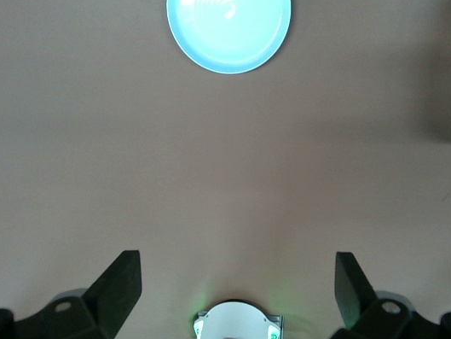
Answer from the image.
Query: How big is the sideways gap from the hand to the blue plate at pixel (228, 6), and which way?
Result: 3.4 cm to the left, approximately.
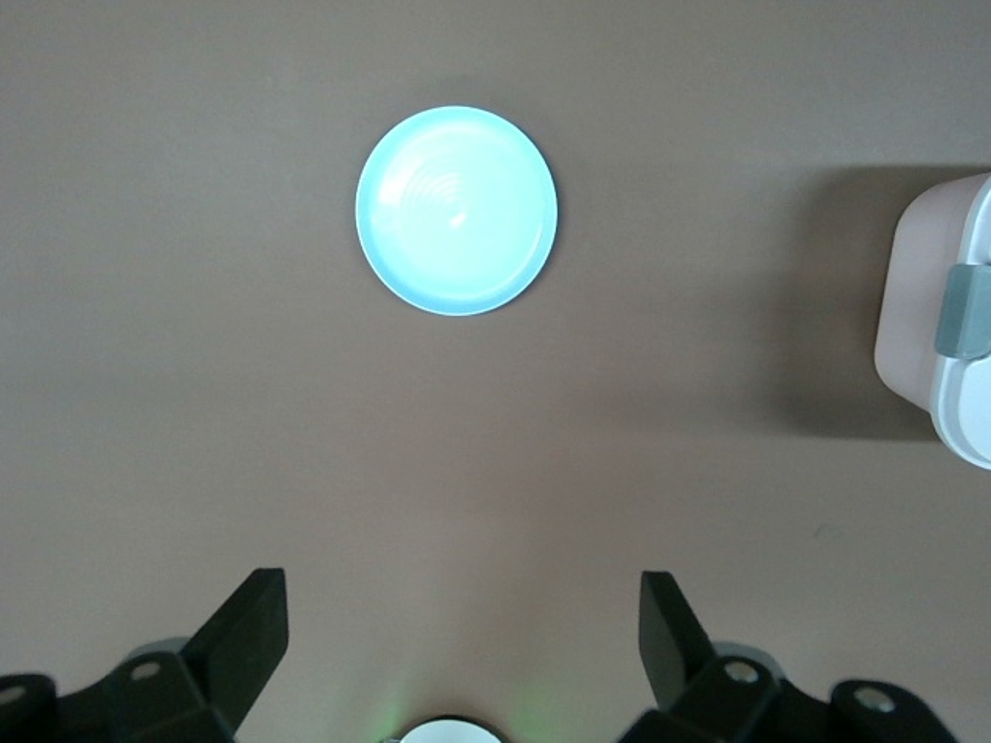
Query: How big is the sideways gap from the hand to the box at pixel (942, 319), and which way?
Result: 32.6 cm to the right, approximately.
